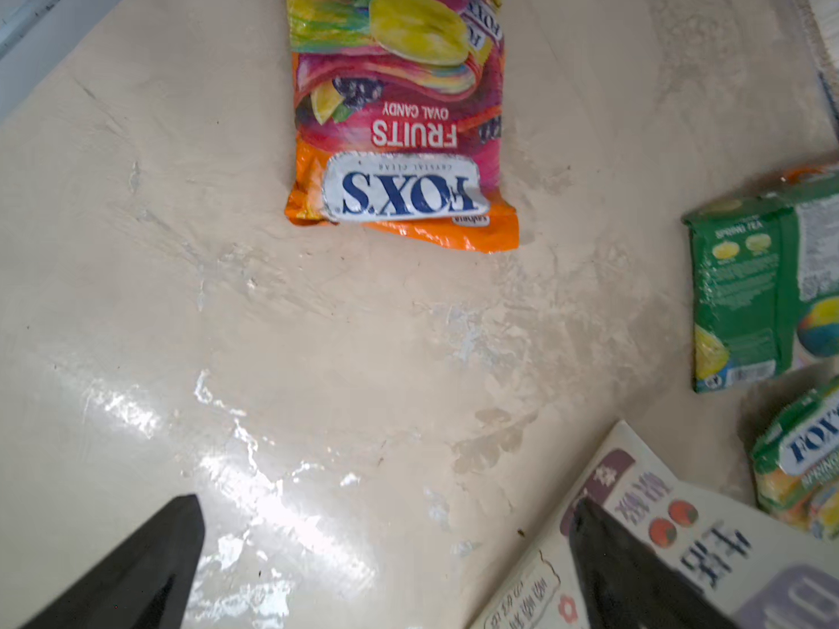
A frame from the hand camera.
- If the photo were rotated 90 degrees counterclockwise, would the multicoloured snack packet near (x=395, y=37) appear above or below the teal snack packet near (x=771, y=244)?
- Below
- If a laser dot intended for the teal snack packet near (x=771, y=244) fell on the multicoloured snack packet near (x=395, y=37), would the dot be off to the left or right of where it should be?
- Left
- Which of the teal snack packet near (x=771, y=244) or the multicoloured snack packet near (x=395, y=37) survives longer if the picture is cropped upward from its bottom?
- The multicoloured snack packet
